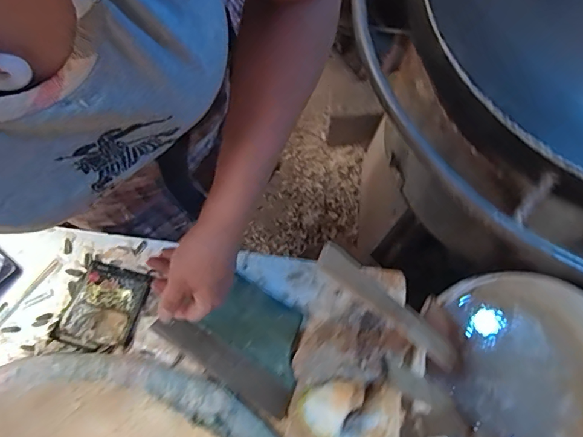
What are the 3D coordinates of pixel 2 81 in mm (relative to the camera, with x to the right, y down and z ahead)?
(-147, -70, 224)

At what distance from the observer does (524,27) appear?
1.863 feet

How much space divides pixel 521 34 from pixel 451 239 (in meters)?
0.343

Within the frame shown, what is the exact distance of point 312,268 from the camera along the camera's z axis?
61.0 centimetres

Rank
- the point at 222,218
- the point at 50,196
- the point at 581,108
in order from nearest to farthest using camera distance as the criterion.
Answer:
the point at 50,196
the point at 222,218
the point at 581,108

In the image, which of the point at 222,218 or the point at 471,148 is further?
the point at 471,148

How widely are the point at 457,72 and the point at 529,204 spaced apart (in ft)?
0.589

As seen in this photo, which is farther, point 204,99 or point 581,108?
point 581,108

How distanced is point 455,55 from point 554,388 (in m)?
0.474

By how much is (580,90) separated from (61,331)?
2.328ft

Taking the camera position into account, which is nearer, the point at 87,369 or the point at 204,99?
the point at 204,99

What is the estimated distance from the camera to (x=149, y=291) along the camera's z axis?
0.598 m

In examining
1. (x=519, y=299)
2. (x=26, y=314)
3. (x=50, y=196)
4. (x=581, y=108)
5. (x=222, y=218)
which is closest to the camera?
(x=50, y=196)

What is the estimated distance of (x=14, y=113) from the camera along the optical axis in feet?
0.774

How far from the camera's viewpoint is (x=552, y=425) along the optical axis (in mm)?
601

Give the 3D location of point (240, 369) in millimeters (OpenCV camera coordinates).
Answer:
(-63, 188, 553)

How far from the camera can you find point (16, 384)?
51.7cm

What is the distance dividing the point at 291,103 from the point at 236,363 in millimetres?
347

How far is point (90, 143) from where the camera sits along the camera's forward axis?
0.897ft

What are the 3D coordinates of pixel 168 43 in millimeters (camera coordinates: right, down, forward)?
(-68, -97, 245)

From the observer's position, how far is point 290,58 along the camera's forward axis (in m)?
0.340

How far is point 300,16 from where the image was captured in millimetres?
324

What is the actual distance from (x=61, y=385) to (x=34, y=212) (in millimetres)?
333
